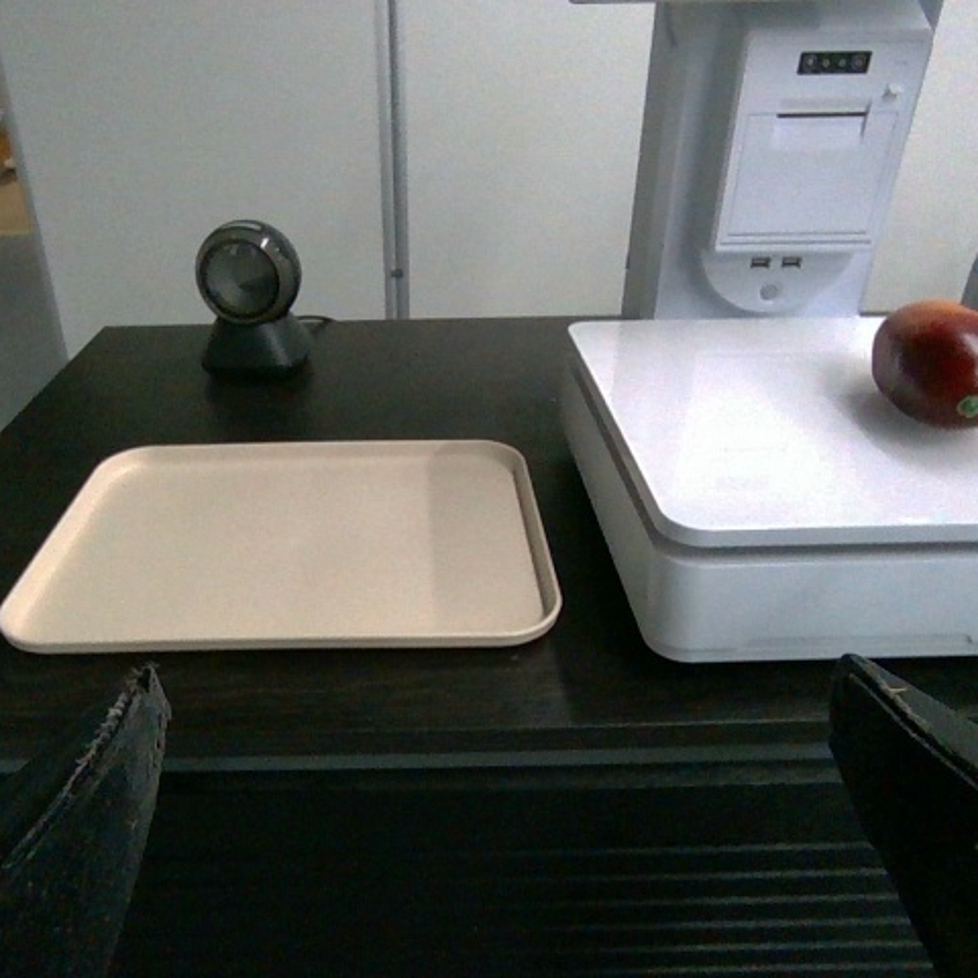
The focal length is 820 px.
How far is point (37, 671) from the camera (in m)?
0.420
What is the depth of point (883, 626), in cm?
37.7
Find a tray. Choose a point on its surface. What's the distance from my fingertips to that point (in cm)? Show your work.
Where the fingertips would meet: pixel (493, 693), depth ≈ 10.0 cm
Tray: pixel (290, 545), depth ≈ 51.1 cm
Forward = object depth − fingertip depth = 51.1 − 10.0 = 41.1 cm
Right of the fingertips ≈ -9.0 cm
Down from the fingertips ≈ 0.0 cm
Distance = √(forward² + right² + down²) = √(41.1² + (-9.0)² + 0.0²) = 42.1 cm
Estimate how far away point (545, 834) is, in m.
0.400
